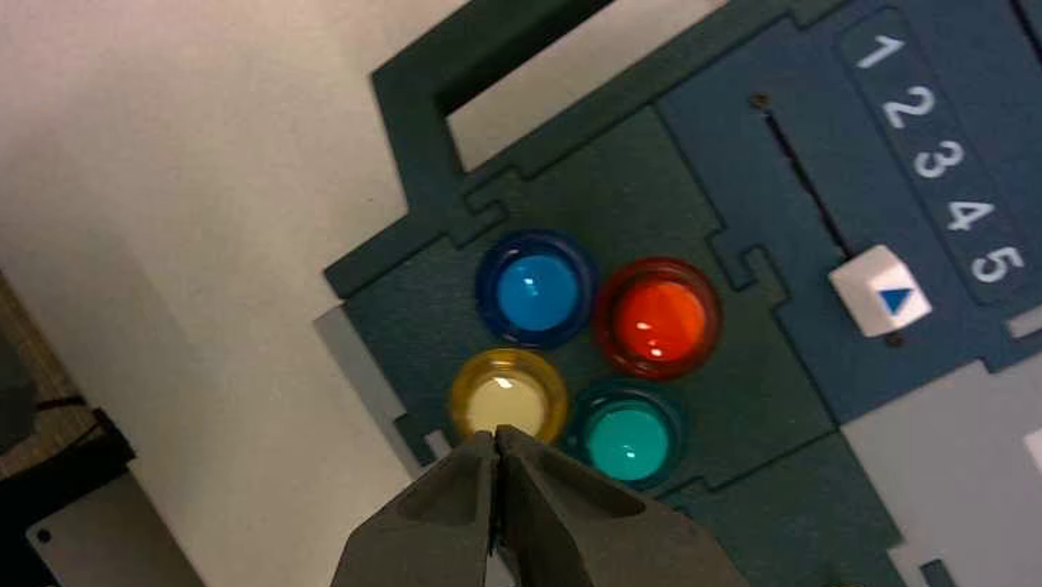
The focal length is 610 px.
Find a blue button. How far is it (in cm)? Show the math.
Position in the image: (537, 282)
Edge pixels: (498, 292), (578, 292)
Apparent size = 578 - 498 = 80 px
Real size ≈ 2.1 cm
Distance from the camera = focal length * real size / apparent size = 610 * 2.1 / 80 = 16.0 cm
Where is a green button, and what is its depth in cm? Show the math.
Position in the image: (630, 442)
Edge pixels: (587, 440), (671, 440)
Apparent size = 671 - 587 = 84 px
Real size ≈ 2.2 cm
Distance from the camera = focal length * real size / apparent size = 610 * 2.2 / 84 = 16.0 cm
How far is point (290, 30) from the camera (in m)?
0.247
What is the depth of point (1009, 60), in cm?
14.2
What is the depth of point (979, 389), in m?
0.155
